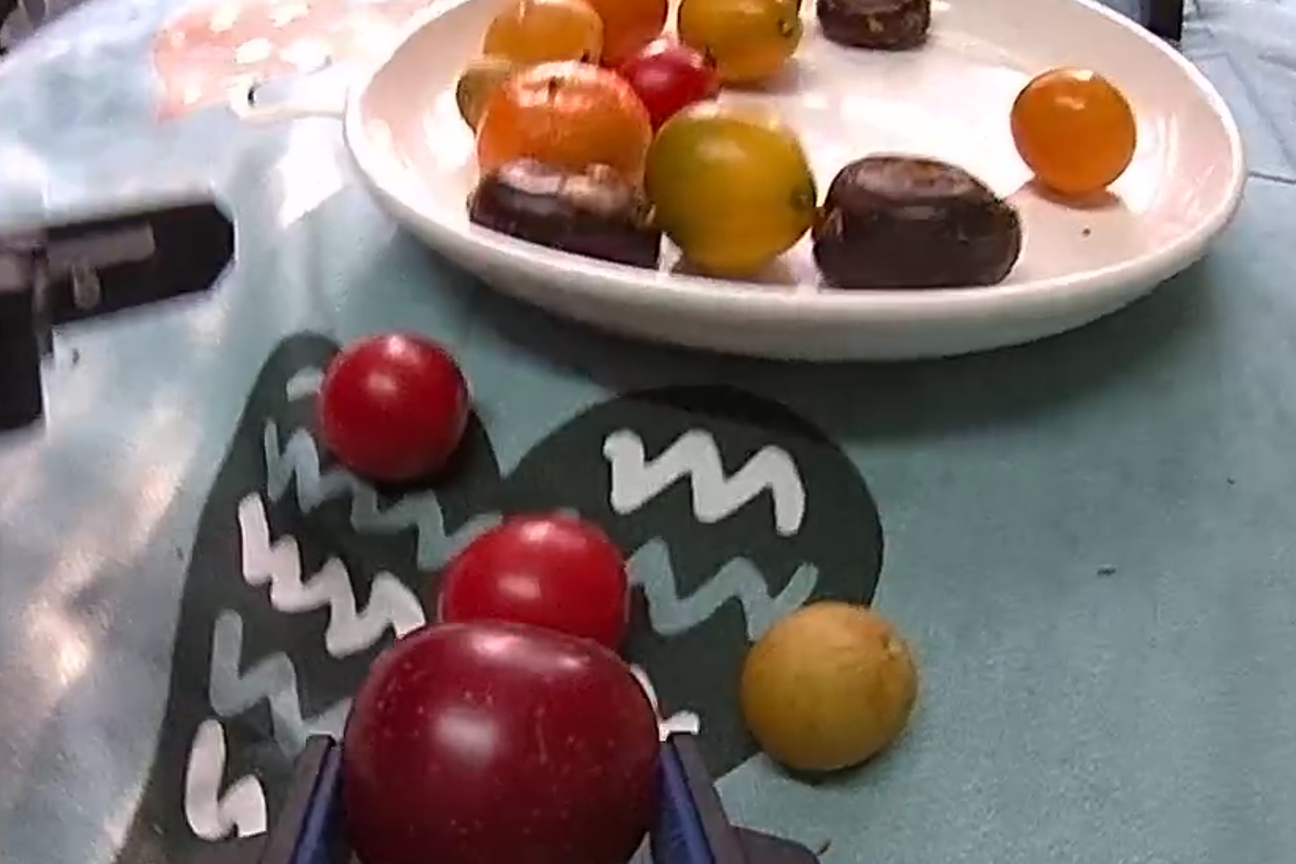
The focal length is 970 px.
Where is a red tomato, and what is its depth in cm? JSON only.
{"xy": [393, 394], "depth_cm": 18.8}
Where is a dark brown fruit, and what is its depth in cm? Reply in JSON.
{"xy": [901, 224], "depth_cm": 18.7}
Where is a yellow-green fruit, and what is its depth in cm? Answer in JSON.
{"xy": [831, 680], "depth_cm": 13.1}
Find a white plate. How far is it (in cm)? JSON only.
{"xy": [945, 95], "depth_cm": 26.9}
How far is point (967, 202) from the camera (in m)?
0.183
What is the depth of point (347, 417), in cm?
19.1
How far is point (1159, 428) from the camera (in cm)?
17.3
